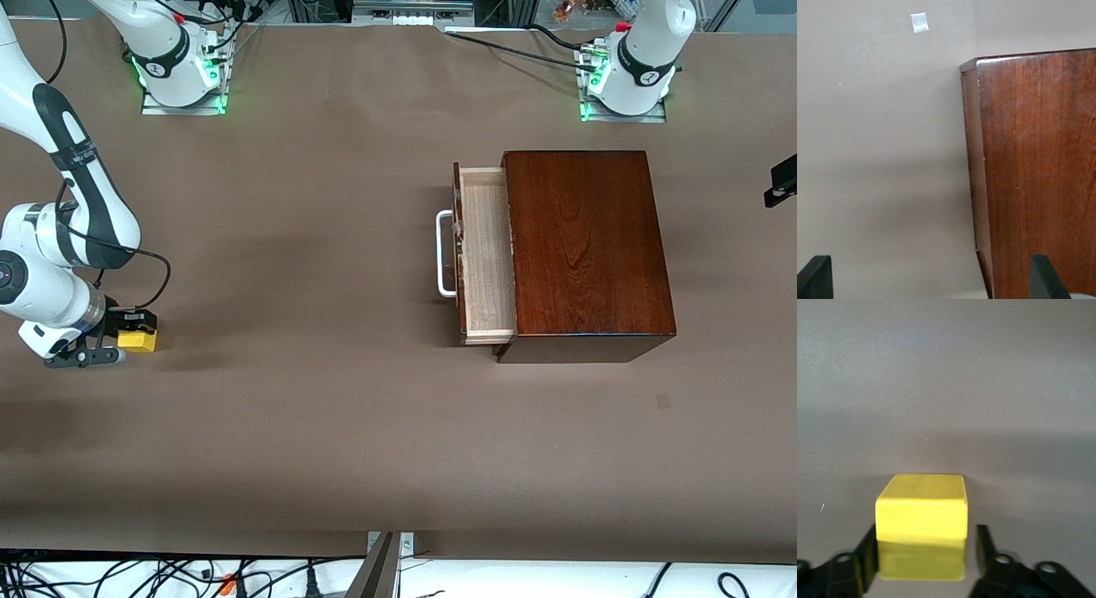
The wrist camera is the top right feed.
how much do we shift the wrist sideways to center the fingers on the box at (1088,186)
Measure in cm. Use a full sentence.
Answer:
The sideways correction needed to align the end effector with the box at (1088,186) is 17.0 cm to the right.
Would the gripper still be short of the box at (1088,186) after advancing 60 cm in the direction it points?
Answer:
No
